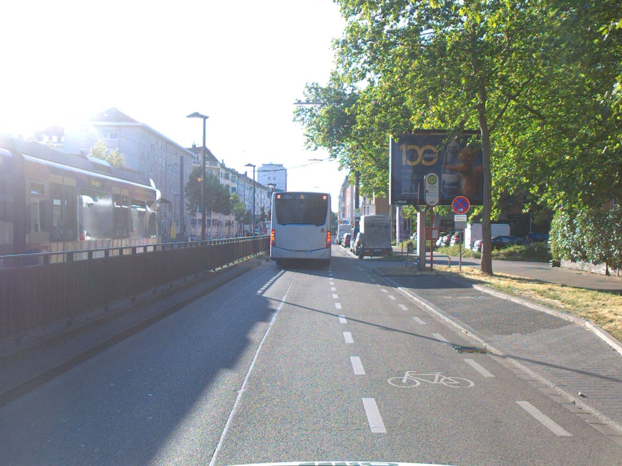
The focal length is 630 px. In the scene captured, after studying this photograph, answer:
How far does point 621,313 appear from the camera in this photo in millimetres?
10568

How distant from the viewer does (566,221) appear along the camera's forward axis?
1000 inches

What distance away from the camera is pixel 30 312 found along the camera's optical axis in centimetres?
714

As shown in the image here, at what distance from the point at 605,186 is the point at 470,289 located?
5820mm

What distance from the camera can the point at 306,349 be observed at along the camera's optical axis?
843 centimetres

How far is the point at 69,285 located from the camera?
26.8 feet

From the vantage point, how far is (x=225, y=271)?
20747 millimetres

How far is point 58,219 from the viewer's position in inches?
556

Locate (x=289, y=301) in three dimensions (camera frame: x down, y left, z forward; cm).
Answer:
(145, 48, 1393)

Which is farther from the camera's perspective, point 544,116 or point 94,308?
point 544,116

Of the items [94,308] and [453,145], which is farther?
[453,145]

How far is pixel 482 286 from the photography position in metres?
16.9

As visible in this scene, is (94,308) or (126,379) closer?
(126,379)

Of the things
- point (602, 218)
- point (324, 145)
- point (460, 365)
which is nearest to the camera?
point (460, 365)

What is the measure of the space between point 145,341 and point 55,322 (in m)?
1.33

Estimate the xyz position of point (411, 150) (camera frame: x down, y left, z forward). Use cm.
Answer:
(-311, -397, 2473)

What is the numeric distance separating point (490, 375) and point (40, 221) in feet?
33.2

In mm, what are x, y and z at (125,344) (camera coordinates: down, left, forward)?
(1399, 2445, 8300)

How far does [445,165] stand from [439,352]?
17455 mm

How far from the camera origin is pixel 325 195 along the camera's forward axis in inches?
1005

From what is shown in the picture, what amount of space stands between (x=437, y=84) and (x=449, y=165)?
7429mm

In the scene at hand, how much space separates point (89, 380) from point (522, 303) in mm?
9696

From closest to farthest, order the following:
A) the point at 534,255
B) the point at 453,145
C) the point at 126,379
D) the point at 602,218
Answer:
the point at 126,379
the point at 602,218
the point at 453,145
the point at 534,255
